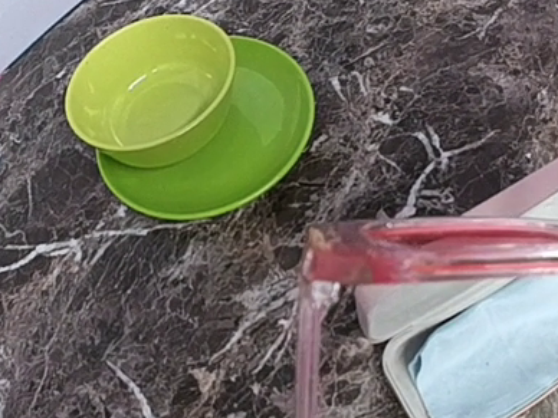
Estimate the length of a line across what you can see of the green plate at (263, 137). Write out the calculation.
True span ≈ 14.3 cm
Edges: (136, 212), (301, 70)
Span in pixels = √((301 − 136)² + (212 − 70)²) = 218 px
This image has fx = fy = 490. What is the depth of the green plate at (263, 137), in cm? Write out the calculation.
Depth = focal length × true span ÷ span in pixels = 490 × 14.3 ÷ 218 = 32.1 cm
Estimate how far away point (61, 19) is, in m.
0.442
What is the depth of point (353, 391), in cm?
24.9
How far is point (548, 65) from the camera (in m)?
0.327
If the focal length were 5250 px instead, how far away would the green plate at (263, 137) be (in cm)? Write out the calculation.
Depth = focal length × true span ÷ span in pixels = 5250 × 14.3 ÷ 218 = 344.4 cm
